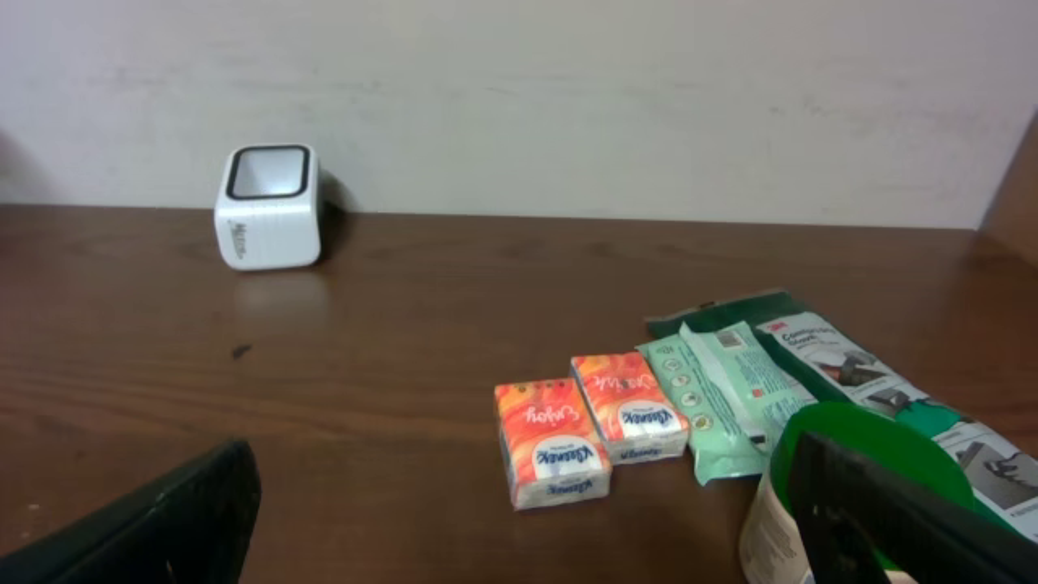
Prompt: How wide does the orange pack near <557, 461> measure? Give it in m. Format: JSON
Response: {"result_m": 0.052}

Prompt: I need to know which is nearer the camera, the pale green pack near <725, 386> or the orange pack near <557, 461>. Format: JSON
Response: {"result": "orange pack"}

